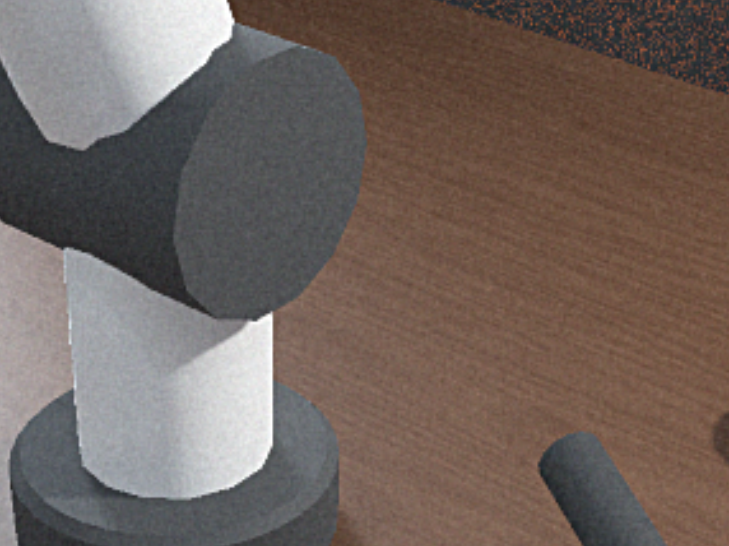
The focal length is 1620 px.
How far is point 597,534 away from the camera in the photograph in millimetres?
478

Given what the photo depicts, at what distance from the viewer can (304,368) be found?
67.5 centimetres

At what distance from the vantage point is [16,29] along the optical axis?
44.5 centimetres

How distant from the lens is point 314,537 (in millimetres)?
551

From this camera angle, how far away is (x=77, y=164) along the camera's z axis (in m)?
0.47

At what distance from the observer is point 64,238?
499mm

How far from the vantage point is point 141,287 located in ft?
1.64
